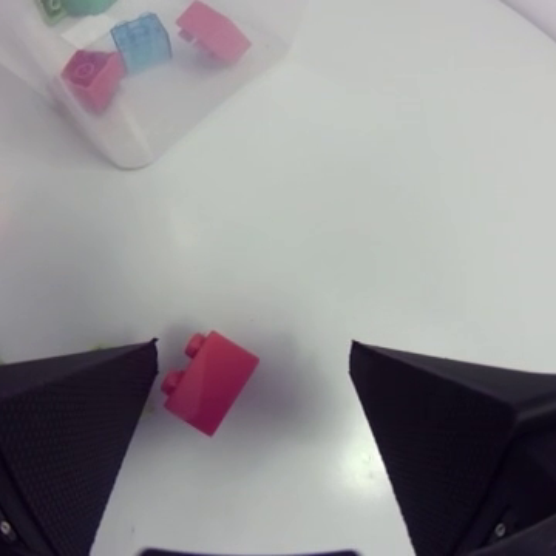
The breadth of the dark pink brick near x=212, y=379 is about 1.9 cm.
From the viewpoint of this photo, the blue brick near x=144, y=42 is 17.6 cm away.
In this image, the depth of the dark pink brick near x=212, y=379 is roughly 11.0 cm.
